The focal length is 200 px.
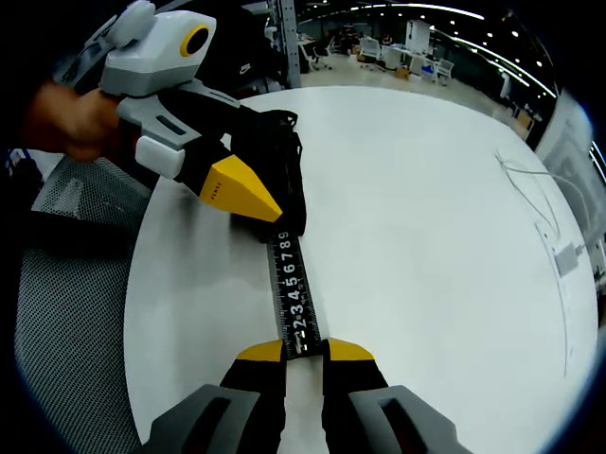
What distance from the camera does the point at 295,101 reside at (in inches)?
12.34

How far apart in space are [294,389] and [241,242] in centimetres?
12.6

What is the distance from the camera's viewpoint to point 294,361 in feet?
0.394

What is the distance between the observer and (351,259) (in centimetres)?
15.5

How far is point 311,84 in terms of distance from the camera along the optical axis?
2201mm

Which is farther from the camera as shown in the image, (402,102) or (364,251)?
(402,102)

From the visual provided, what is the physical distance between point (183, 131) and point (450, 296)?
22.5 cm

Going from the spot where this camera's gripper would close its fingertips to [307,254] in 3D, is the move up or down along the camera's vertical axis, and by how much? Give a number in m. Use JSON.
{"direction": "up", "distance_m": 0.050}

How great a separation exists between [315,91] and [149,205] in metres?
0.381

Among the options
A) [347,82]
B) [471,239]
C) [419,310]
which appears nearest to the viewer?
[419,310]

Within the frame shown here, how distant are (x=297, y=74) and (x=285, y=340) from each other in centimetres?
93.9

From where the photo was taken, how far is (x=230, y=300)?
5.67 inches

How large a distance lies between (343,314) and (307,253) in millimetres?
56

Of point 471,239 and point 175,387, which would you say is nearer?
point 175,387

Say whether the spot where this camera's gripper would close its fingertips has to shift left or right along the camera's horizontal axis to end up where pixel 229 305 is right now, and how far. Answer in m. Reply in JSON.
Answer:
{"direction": "left", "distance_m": 0.063}

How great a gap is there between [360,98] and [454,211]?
0.941 ft

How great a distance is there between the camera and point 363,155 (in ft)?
0.705

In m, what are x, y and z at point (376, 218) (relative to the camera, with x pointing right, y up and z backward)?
(0.064, 0.020, -0.172)

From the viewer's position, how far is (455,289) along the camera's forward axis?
0.441 ft

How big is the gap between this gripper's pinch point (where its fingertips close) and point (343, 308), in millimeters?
29

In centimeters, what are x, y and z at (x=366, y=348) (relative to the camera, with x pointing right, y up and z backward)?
(4.3, -7.6, -12.1)

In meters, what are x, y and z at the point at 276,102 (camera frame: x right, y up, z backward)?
(-0.056, 0.270, -0.323)

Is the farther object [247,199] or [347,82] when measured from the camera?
[347,82]

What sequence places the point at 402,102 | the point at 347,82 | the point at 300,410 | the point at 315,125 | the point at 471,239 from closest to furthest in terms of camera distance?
the point at 300,410 < the point at 471,239 < the point at 315,125 < the point at 402,102 < the point at 347,82

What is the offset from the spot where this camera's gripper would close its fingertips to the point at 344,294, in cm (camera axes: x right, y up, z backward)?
(2.4, 2.2, -1.6)

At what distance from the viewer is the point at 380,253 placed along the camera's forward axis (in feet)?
0.510

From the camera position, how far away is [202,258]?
16.3 centimetres
